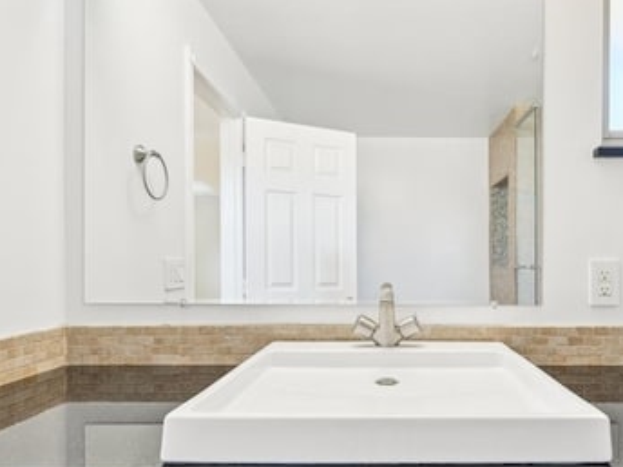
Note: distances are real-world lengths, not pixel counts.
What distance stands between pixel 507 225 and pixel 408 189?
0.24 metres

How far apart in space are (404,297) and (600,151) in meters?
0.55

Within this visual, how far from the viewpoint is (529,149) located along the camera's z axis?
1277 mm

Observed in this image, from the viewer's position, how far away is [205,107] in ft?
4.57

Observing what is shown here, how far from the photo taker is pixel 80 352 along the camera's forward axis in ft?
4.55

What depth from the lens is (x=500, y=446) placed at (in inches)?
25.9

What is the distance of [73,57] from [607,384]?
1368 millimetres

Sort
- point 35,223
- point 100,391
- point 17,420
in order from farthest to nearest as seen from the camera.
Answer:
point 35,223 → point 100,391 → point 17,420

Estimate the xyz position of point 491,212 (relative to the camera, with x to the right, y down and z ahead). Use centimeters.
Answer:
(41, -5, 127)

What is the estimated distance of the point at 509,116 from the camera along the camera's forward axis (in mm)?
1281

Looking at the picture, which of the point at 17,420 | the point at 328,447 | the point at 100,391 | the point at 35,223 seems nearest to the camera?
the point at 328,447

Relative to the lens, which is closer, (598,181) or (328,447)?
(328,447)

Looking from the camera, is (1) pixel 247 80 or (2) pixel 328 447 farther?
(1) pixel 247 80

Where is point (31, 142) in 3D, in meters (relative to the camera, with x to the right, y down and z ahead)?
(-0.58, -0.19, 1.33)

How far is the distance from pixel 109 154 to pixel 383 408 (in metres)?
0.89

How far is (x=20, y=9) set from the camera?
1292 millimetres

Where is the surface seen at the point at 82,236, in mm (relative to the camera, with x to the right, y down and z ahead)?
(-520, 10, 1430)

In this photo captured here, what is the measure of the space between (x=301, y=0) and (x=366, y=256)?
1.99ft

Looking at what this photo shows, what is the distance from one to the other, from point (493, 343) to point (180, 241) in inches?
29.5

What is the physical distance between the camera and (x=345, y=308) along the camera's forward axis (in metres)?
1.33

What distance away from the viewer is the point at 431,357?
1.16m

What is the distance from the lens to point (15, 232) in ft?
4.14
